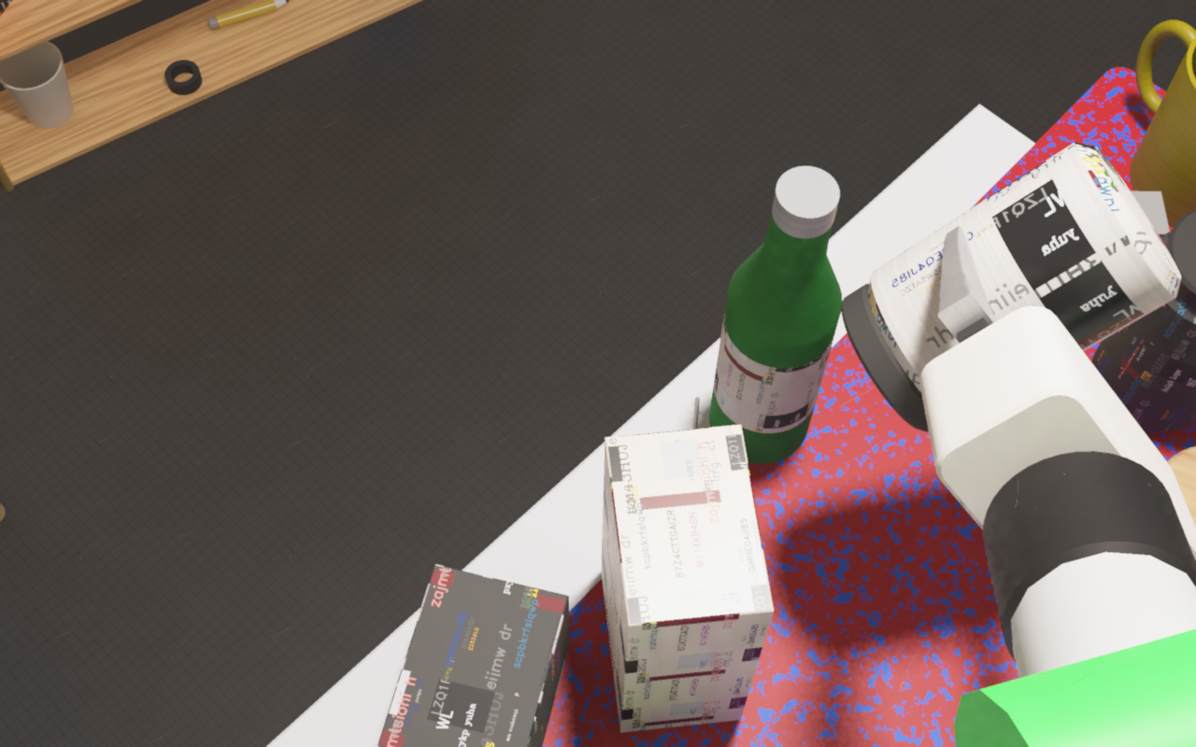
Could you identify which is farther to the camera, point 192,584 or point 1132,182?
point 192,584

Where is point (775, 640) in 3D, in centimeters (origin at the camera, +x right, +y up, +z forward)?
(9.9, -14.8, 86.5)

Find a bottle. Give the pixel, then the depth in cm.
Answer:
(780,322), 78.8 cm

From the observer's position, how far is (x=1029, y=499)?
532 millimetres

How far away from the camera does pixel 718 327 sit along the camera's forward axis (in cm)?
203.1

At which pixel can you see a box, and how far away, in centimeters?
[682, 576], 70.4 centimeters

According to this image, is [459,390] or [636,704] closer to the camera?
[636,704]

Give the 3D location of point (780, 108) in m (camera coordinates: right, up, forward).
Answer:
(0.260, 0.377, 2.209)

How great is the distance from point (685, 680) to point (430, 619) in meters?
0.133

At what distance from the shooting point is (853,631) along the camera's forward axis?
868mm

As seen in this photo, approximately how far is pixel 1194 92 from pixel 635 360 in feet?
3.729

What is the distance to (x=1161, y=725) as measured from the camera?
42.1cm

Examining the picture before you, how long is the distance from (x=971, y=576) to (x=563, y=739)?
0.249 meters

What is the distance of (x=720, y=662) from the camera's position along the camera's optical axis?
75.2 cm

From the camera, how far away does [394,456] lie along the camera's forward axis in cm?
193.5

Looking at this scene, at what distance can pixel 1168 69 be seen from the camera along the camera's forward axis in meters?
2.251

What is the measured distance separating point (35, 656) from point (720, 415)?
120.1 centimetres

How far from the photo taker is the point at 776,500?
2.974 feet

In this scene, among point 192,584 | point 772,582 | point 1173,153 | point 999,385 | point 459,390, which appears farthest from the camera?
point 459,390
